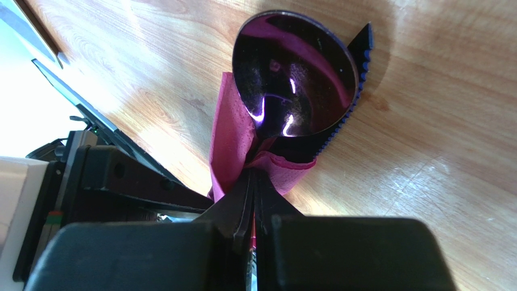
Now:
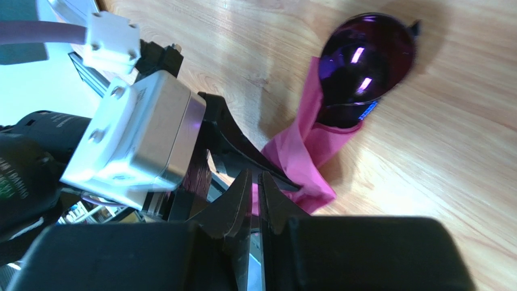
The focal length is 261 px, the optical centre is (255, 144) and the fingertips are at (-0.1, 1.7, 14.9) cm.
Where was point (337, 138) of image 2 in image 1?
[290, 172]
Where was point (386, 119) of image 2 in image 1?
[343, 161]
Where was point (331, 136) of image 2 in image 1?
[281, 170]
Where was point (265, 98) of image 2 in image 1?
[206, 120]
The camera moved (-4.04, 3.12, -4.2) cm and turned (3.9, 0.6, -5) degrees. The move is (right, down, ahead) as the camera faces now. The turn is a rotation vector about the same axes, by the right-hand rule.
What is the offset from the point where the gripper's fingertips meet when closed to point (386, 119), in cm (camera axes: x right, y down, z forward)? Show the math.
In image 1: (343, 161)
Lens distortion: small
With the camera's turn undone = (343, 161) rotated by (-3.9, -0.6, 5) degrees = (338, 186)
Parallax in y = 186 - 119 = 67 px
Pixels from centre = 186 - 144 = 42 px
Depth = (focal length × move down - pixels from centre × move ahead) / parallax = (261 × 3.12 - 42 × (-4.2)) / 67 = (814.32 - (-176.4)) / 67 = 990.72 / 67 = 14.8 cm
Right of the camera = (x - centre x) × depth / focal length = (386 - 255) × 14.8 / 261 = 7.4 cm
Down from the camera = (y - centre y) × depth / focal length = (119 - 144) × 14.8 / 261 = -1.4 cm
Offset = (right, down, depth) - fingertips = (7.4, -1.4, 14.8) - (-0.1, 1.7, 14.9) = (7.5, -3.1, -0.1) cm
Between the fingers? no
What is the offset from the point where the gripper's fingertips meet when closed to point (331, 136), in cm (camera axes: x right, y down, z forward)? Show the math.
In image 1: (281, 170)
Lens distortion: small
With the camera's turn undone = (281, 170) rotated by (-3.9, -0.6, 5) degrees = (275, 190)
Parallax in x = 275 - 331 = -56 px
Pixels from centre = 275 - 255 = 20 px
Depth = (focal length × move right - pixels from centre × move ahead) / parallax = (261 × (-4.04) - 20 × (-4.2)) / (-56) = (-1054.44 - (-84)) / (-56) = -970.44 / (-56) = 17.3 cm
Right of the camera = (x - centre x) × depth / focal length = (331 - 255) × 17.3 / 261 = 5.0 cm
Down from the camera = (y - centre y) × depth / focal length = (136 - 144) × 17.3 / 261 = -0.5 cm
Offset = (right, down, depth) - fingertips = (5.0, -0.5, 17.3) - (-0.1, 1.7, 14.9) = (5.1, -2.2, 2.4) cm
Between the fingers? no
